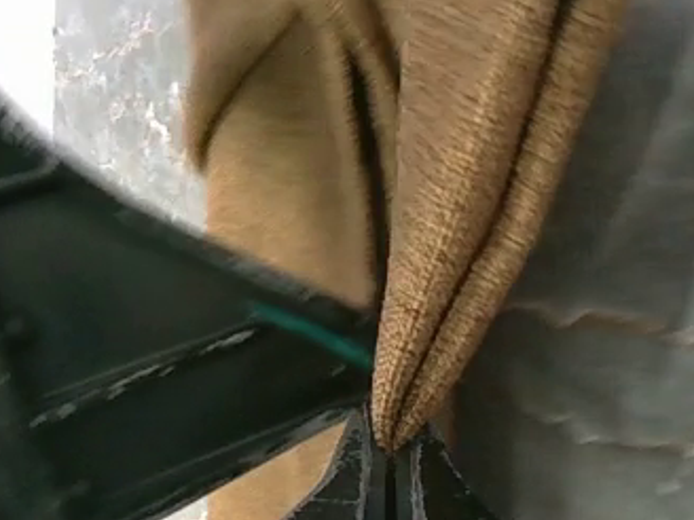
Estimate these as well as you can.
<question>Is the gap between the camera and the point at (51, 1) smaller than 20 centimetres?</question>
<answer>no</answer>
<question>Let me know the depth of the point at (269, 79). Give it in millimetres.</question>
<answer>approximately 197 millimetres</answer>
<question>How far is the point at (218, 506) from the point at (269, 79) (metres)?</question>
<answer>approximately 0.124 metres</answer>
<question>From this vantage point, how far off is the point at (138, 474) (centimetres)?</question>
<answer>approximately 14.9 centimetres</answer>
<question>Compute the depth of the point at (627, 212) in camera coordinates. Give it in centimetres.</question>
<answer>approximately 13.8 centimetres</answer>
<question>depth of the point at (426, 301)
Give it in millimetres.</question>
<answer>approximately 121 millimetres</answer>
